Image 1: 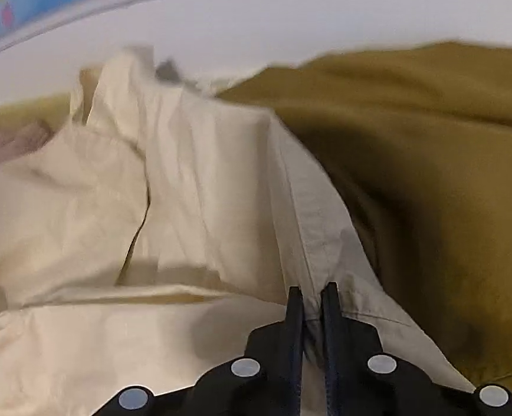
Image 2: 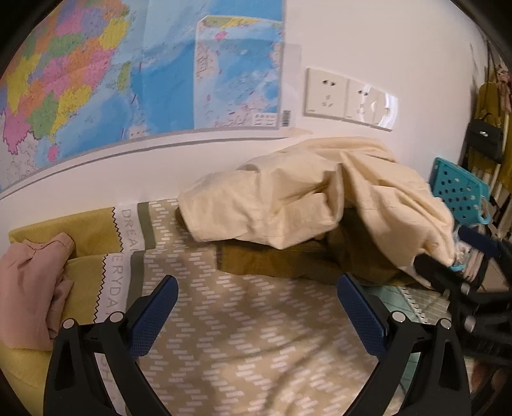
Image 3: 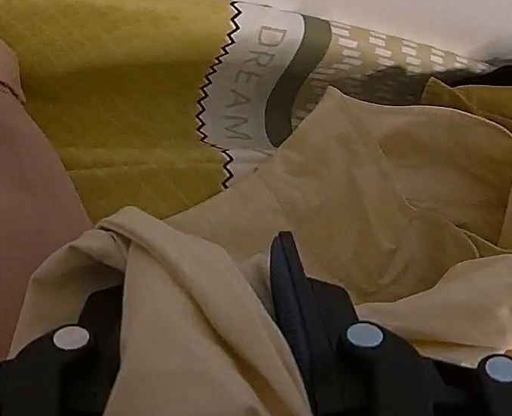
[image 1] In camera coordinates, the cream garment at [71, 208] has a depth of 26cm.
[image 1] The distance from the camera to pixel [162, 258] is 23cm.
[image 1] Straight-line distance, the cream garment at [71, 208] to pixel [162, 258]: 10cm.
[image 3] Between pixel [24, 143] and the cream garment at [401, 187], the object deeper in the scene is the cream garment at [401, 187].
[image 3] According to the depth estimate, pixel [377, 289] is 26cm from the camera.
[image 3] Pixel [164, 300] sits 9cm from the camera.
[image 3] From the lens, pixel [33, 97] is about 24cm away.
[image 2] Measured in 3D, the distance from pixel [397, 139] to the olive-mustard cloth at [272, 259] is 43cm.
